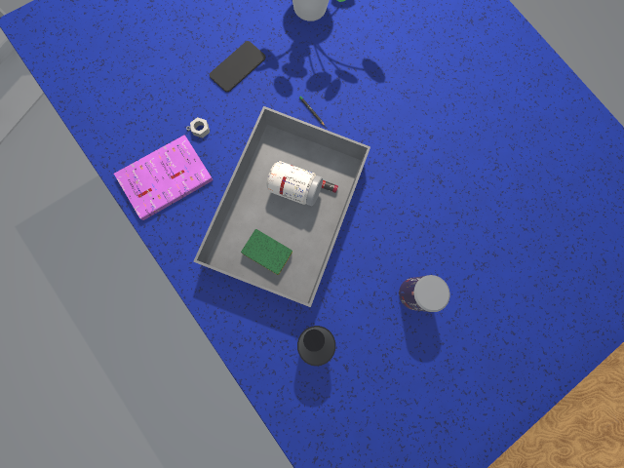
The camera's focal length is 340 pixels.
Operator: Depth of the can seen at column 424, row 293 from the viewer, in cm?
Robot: 69.2 cm
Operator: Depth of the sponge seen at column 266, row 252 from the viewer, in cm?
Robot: 77.1 cm
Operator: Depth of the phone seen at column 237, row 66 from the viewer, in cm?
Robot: 87.0 cm
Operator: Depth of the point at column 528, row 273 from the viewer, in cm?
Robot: 82.5 cm
